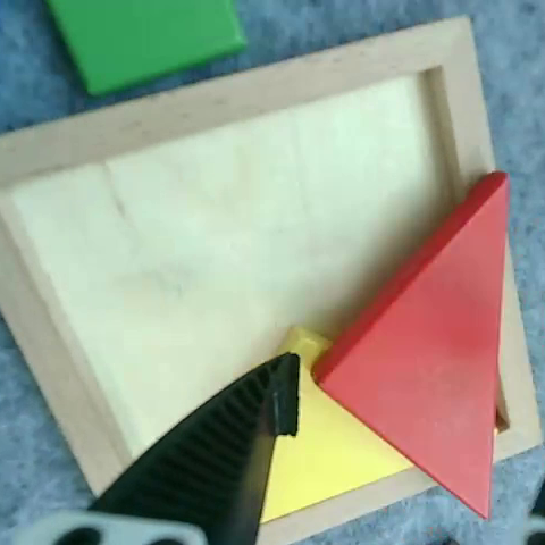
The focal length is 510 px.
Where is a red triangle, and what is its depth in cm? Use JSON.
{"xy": [426, 352], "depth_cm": 12.6}
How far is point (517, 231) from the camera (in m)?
0.144
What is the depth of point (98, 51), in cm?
10.4
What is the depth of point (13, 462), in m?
0.127
